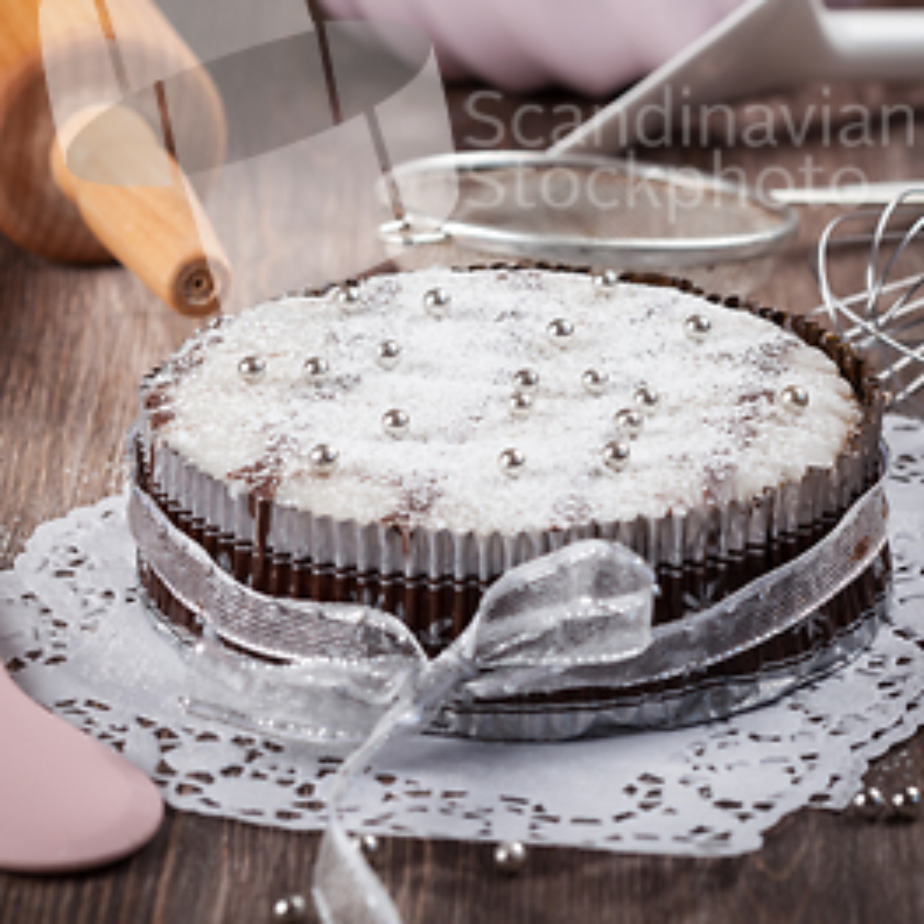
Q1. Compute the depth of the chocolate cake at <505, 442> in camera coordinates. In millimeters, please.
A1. I'd say 716 mm.

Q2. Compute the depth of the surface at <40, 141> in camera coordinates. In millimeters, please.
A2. I'd say 947 mm.

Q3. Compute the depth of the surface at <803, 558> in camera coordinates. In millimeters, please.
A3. I'd say 697 mm.

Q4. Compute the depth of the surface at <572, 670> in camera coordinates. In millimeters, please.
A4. I'd say 678 mm.

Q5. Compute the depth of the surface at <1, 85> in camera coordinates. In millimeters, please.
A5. I'd say 943 mm.

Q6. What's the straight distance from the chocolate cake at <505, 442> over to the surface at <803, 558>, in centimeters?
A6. approx 7.3 cm

